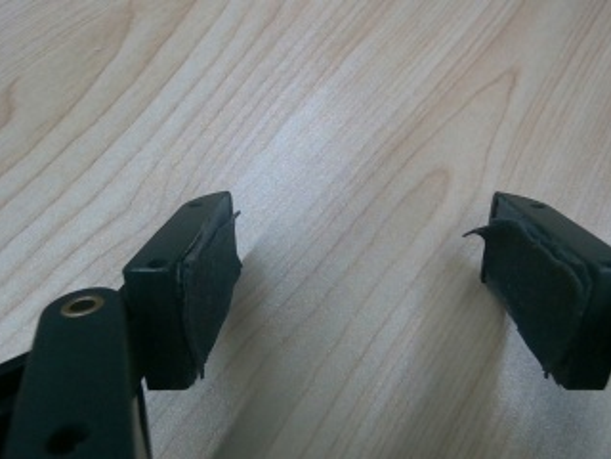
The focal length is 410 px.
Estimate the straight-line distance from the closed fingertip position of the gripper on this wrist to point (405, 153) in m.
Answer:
0.032

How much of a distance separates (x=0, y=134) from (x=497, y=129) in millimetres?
151

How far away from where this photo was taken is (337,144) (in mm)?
123

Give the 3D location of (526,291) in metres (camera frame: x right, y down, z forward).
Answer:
(0.038, 0.011, 0.070)

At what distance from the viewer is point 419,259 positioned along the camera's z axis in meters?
0.104

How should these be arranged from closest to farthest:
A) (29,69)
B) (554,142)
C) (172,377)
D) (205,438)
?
(172,377) < (205,438) < (554,142) < (29,69)

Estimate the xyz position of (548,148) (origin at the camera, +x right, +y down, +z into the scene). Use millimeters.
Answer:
(73, -24, 118)

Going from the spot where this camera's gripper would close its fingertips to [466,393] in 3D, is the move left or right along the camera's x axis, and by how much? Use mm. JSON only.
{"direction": "right", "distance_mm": 18}

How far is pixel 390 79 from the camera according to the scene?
0.439 ft

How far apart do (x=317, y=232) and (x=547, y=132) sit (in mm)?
77

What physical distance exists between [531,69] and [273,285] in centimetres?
11.1

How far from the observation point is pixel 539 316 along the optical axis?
6.6 cm

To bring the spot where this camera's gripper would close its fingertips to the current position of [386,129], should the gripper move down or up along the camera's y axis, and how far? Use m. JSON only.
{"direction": "up", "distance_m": 0.037}

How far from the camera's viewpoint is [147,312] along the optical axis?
0.064 metres

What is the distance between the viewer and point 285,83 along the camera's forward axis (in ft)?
0.442

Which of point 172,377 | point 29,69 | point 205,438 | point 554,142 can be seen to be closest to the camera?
point 172,377

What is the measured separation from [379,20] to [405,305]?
105 millimetres

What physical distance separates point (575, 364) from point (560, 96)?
102 millimetres

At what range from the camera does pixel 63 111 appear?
133 millimetres

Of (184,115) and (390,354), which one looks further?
(184,115)

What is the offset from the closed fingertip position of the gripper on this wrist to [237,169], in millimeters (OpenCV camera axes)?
(-36, -24, 9)

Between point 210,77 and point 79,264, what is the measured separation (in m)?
0.071

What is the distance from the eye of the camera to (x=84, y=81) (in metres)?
0.139

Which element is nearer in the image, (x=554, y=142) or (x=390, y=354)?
(x=390, y=354)

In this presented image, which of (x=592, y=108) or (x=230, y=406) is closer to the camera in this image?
(x=230, y=406)

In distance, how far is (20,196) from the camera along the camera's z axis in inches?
4.71

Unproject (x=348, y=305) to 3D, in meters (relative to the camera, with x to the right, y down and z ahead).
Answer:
(0.011, 0.018, 0.101)
